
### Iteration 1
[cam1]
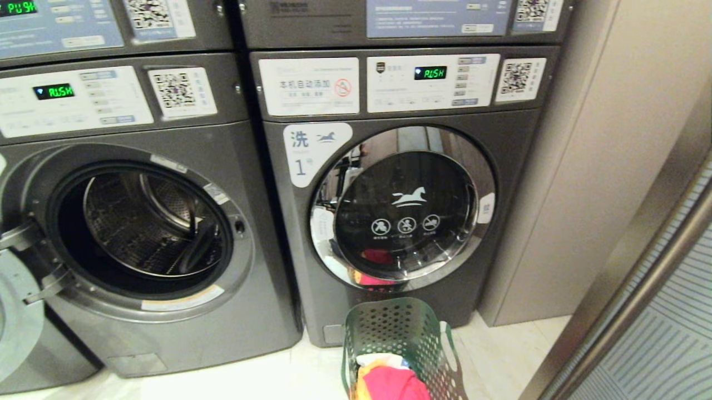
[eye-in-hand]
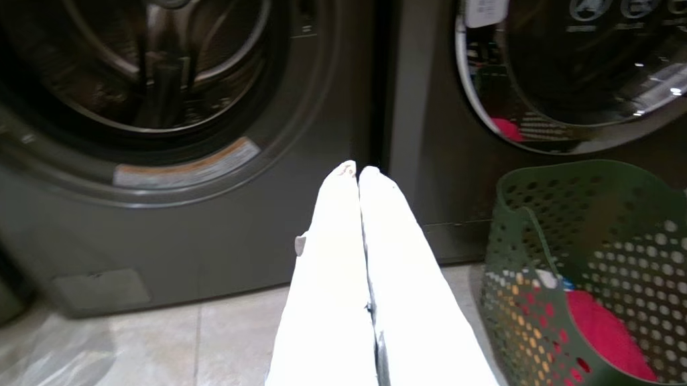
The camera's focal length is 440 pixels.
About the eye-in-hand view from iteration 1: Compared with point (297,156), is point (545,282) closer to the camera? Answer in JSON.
{"result": true}

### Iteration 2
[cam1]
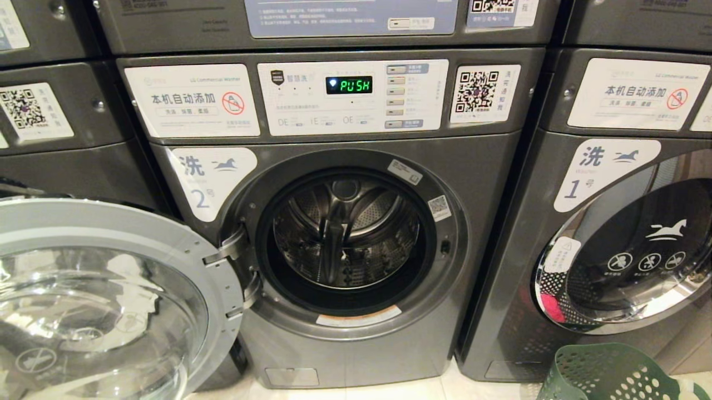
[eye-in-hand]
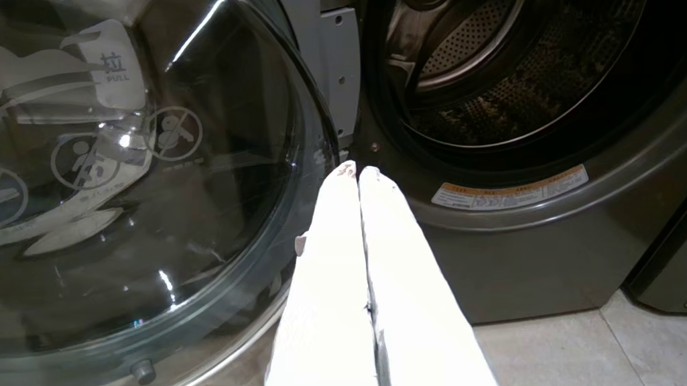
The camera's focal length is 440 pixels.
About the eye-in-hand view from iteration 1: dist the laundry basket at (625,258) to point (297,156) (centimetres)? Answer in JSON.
{"result_cm": 60.2}
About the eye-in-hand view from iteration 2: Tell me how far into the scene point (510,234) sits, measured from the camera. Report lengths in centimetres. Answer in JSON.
{"result_cm": 70.4}
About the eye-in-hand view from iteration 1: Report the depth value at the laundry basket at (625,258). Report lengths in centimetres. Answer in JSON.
{"result_cm": 79.0}
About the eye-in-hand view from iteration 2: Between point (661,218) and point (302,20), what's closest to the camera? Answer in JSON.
{"result": "point (302,20)"}
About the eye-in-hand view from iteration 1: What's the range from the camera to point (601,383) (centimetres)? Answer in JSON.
{"result_cm": 51.1}
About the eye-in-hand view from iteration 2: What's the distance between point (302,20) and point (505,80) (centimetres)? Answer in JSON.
{"result_cm": 74.6}
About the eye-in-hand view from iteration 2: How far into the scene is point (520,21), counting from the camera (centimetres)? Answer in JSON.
{"result_cm": 103.8}
